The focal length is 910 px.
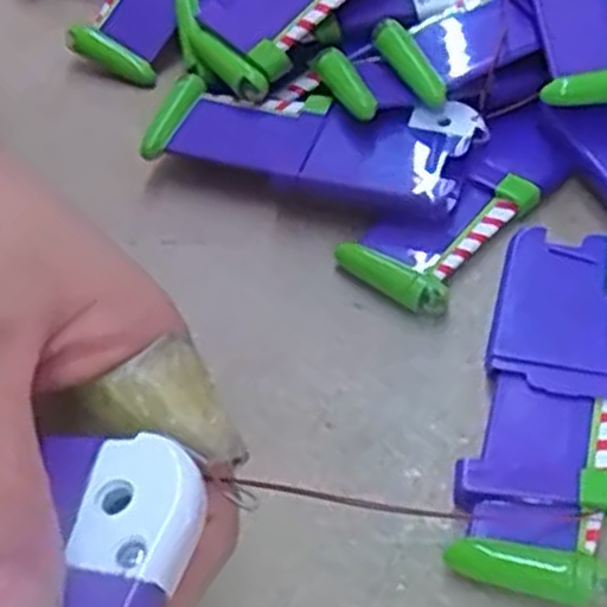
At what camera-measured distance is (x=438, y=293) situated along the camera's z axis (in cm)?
29.4

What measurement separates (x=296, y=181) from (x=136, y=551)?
0.18 meters

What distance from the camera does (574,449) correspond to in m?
0.26

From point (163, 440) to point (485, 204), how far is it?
0.598 ft

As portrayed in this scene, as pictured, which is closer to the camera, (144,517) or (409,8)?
(144,517)

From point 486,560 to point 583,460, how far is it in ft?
0.13

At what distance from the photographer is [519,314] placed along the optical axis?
0.915 ft

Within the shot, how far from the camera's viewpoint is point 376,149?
32.7 cm

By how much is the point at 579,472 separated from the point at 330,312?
0.10m

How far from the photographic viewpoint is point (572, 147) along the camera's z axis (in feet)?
1.03

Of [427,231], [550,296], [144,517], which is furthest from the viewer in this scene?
[427,231]

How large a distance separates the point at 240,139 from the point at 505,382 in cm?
14.3

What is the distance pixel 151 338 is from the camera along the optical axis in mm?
185

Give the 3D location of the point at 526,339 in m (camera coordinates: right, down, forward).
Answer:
(0.068, 0.011, 0.272)

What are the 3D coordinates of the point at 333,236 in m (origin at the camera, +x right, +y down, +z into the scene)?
(0.011, -0.024, 0.329)

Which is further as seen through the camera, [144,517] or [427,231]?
[427,231]

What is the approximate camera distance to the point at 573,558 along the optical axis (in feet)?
0.77

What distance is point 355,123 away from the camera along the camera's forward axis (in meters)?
0.33

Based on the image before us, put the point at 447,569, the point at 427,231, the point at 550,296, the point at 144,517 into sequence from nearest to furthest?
the point at 144,517
the point at 447,569
the point at 550,296
the point at 427,231

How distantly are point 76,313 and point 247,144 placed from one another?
0.18 m

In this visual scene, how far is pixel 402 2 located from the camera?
0.34m

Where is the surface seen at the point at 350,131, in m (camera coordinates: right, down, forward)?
(0.017, -0.063, 0.330)
